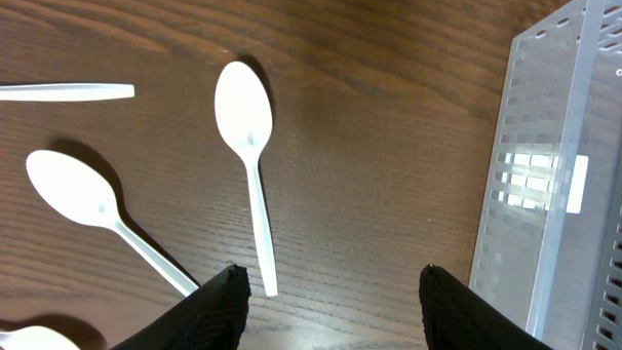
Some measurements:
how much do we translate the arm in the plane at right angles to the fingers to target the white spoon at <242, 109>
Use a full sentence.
In its own frame, the gripper should go toward the white spoon at <242, 109> by 6 centimeters to the left and 1 centimeter up.
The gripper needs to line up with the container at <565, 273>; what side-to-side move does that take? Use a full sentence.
The side offset from the fingertips to the container works out to 19 centimeters to the right.
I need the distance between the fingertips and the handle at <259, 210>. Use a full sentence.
The handle at <259, 210> sits 16 centimeters from the gripper's fingertips.
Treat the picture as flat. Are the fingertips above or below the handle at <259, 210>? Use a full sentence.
The fingertips appear below the handle at <259, 210> in the picture.
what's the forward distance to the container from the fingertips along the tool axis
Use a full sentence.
Looking down the gripper's axis, the fingertips are behind the container by 13 centimeters.
